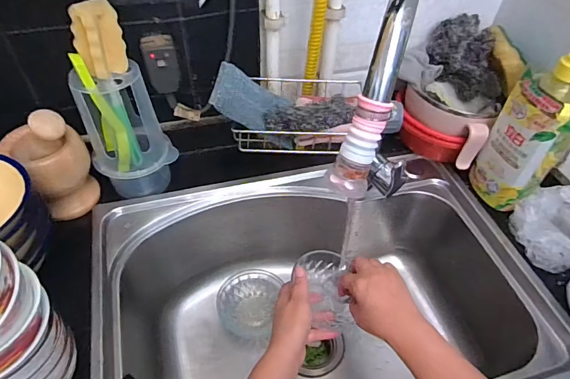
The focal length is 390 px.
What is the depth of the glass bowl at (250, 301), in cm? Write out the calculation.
Edges: (249, 269), (250, 342)
Actual span ~ 12.8 cm
Apparent span = sqrt((250 - 249)**2 + (342 - 269)**2) = 73 px
Depth = focal length * actual span / apparent span = 390 * 12.8 / 73 = 68.4 cm
